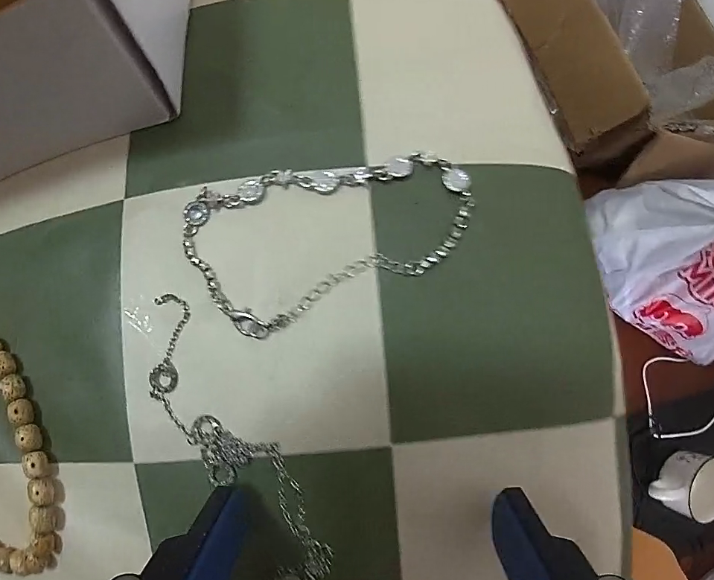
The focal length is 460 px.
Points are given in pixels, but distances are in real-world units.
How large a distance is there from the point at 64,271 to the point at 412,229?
0.110 metres

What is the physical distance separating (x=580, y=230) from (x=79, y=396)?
164mm

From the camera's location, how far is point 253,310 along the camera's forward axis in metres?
0.126

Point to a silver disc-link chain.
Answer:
(334,243)

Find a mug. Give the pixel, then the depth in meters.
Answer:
(699, 482), 0.437 meters

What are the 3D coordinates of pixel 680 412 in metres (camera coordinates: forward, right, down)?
(0.543, 0.483, 0.160)

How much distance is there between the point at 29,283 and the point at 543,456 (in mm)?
173

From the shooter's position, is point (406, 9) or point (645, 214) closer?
point (406, 9)

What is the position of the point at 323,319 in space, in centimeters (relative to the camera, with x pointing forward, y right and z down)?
(12.6, -0.9, 0.8)

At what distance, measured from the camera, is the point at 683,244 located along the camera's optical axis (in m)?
0.441

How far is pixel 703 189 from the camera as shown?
43.0 centimetres

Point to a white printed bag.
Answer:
[692,273]

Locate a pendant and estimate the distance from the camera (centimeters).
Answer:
[237,452], 11.8 centimeters

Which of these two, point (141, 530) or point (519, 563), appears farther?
point (141, 530)

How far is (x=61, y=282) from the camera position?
0.126 metres

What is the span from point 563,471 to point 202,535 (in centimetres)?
10.3

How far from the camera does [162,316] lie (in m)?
0.125

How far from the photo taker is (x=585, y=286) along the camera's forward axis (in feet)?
0.428

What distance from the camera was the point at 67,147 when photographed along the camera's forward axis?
130 mm

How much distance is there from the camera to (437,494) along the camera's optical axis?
118mm

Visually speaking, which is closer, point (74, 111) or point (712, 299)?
point (74, 111)
